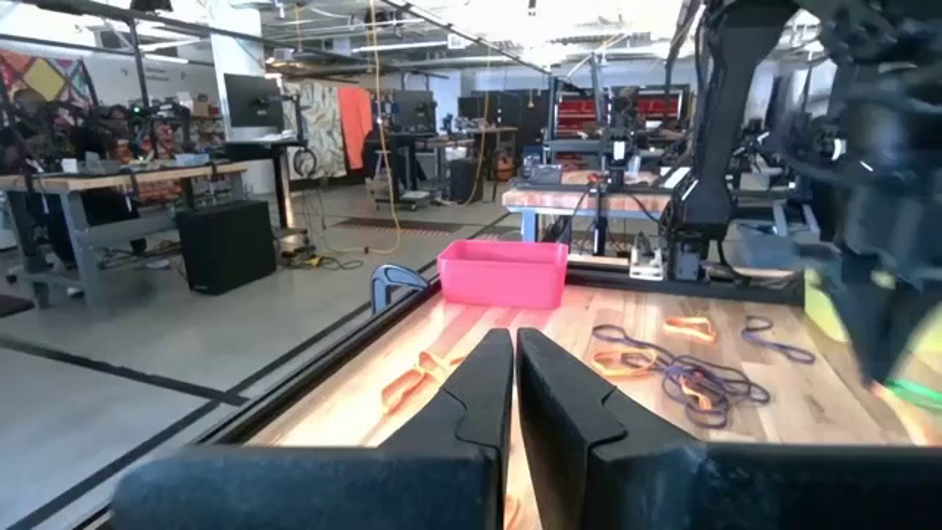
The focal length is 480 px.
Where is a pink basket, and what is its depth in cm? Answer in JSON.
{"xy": [498, 273], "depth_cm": 66.1}
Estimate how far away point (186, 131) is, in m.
3.402
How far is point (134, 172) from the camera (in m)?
2.808
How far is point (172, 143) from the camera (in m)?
3.535
